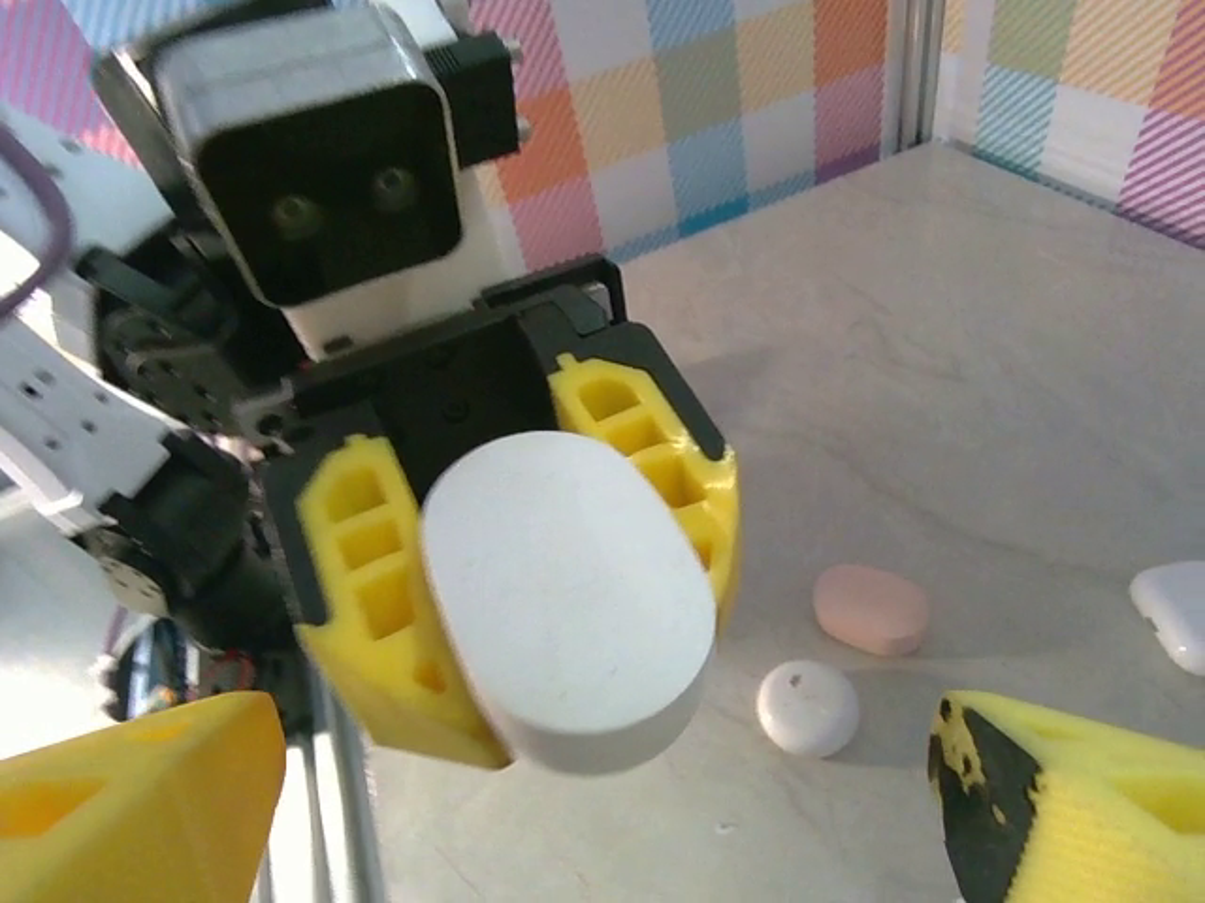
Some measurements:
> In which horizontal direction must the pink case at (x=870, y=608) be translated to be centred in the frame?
Left
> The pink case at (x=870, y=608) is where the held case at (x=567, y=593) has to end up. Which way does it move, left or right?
Right
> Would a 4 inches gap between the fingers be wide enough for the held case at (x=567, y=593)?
Yes
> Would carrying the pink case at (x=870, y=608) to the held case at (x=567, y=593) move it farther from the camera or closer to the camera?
Closer
